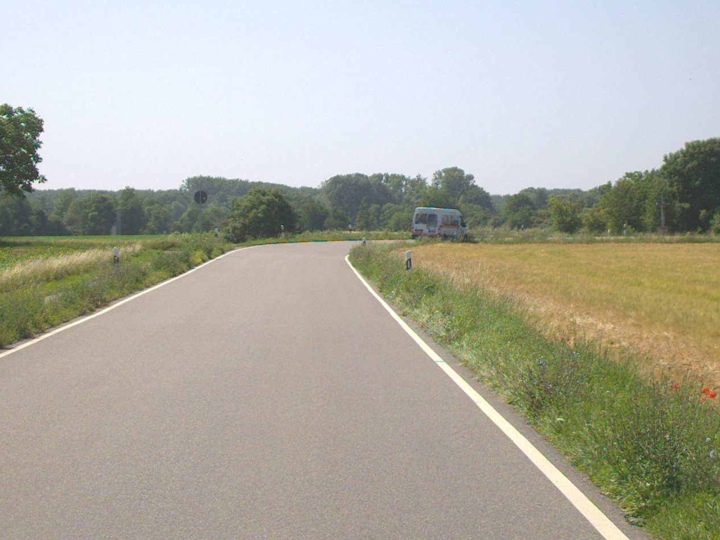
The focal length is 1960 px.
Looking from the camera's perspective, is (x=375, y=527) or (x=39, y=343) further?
(x=39, y=343)

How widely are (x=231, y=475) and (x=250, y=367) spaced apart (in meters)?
9.34

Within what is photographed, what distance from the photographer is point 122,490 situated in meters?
11.5

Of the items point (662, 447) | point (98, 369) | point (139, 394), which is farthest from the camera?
point (98, 369)

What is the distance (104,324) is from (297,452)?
17705mm

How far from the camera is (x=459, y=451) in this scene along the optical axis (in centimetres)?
1356

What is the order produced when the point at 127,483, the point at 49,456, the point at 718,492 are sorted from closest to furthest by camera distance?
1. the point at 718,492
2. the point at 127,483
3. the point at 49,456

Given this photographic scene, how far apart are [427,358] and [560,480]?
11868mm

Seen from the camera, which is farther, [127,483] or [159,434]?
[159,434]

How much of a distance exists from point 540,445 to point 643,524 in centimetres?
383

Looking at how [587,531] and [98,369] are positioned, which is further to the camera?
[98,369]

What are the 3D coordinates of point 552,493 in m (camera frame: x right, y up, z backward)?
(1.13, -1.31, -11.51)

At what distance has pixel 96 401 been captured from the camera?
57.2 ft

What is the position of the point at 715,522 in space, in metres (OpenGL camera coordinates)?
(1.68, -1.19, -9.25)

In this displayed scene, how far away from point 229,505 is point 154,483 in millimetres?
937

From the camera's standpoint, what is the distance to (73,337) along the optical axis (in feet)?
90.5

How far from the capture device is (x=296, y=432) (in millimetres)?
14627

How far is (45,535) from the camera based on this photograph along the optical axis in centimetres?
978

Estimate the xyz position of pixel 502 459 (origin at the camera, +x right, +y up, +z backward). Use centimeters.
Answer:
(96, -126, -1314)

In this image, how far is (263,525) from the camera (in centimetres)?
1009

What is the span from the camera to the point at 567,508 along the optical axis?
35.6 ft

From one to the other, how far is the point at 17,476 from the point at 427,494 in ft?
8.57

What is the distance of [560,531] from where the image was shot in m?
10.0
